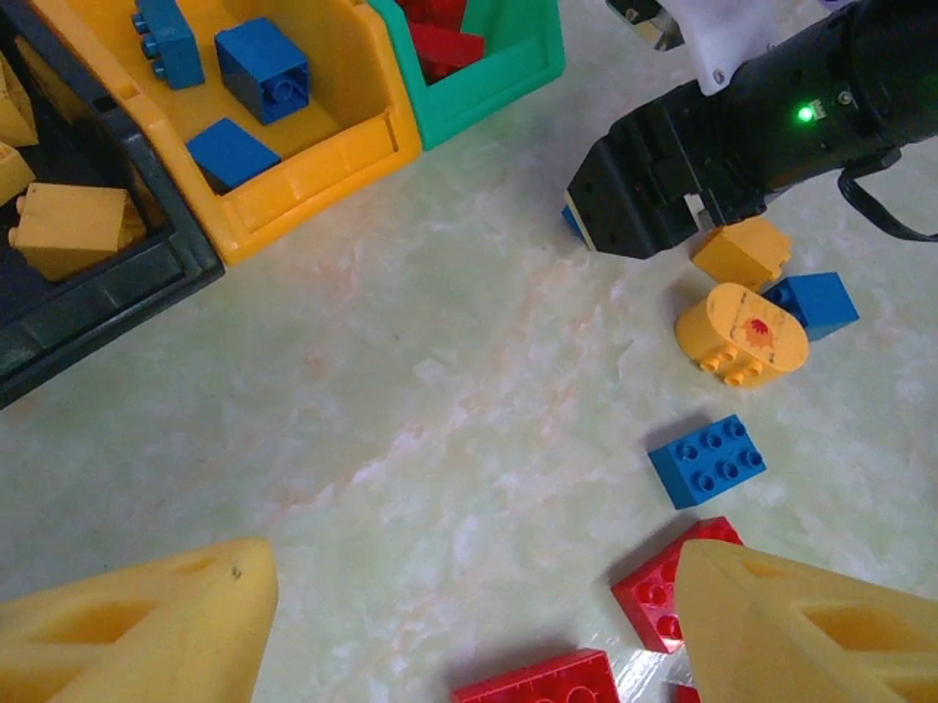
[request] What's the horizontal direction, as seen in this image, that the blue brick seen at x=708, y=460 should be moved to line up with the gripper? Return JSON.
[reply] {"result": "left"}
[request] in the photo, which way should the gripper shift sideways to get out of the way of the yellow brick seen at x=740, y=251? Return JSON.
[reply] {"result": "left"}
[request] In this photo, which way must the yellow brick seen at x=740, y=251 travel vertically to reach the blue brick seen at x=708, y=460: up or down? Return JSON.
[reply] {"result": "down"}
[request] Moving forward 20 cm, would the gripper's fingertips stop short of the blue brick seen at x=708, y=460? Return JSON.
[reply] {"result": false}
